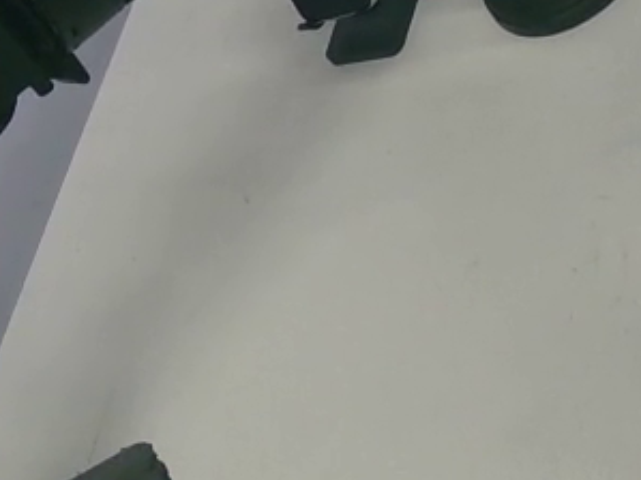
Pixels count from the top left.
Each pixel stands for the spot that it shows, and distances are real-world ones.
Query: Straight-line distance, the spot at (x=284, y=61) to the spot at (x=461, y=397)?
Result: 14.0 inches.
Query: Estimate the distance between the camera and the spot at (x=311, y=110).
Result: 25.6 inches.
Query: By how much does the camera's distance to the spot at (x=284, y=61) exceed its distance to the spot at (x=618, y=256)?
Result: 11.0 inches.
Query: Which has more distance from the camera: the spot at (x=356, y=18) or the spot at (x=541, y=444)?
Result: The spot at (x=356, y=18).
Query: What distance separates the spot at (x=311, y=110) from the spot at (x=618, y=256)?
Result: 11.7 inches.
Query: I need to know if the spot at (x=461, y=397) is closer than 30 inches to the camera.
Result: Yes.
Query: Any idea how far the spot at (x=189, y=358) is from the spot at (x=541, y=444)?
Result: 11.9 inches.
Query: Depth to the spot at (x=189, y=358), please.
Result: 24.6 inches.
